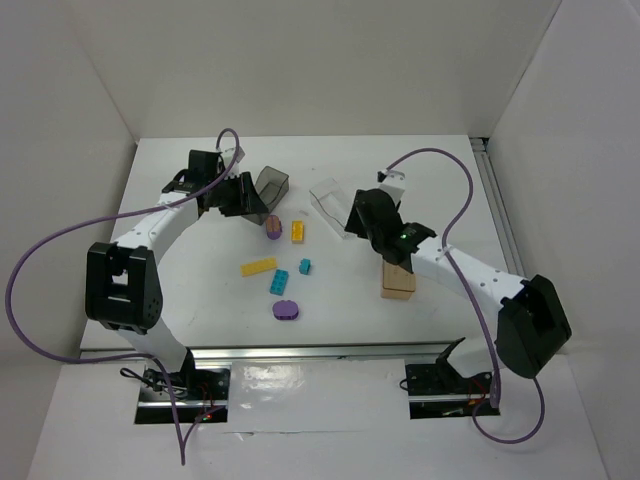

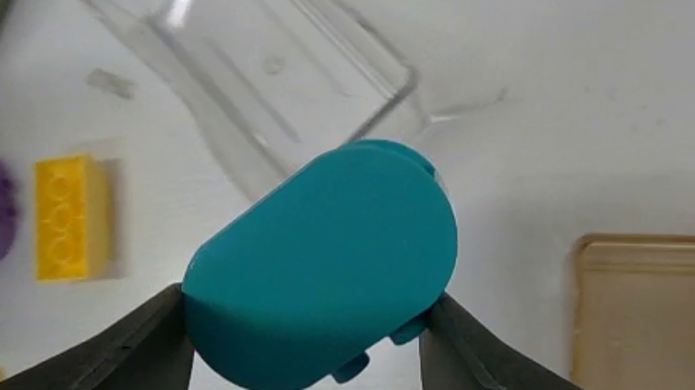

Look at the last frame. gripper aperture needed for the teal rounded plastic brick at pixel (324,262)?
1.5 inches
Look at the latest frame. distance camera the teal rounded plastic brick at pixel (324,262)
5.1 inches
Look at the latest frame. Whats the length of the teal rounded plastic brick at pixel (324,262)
2.4 inches
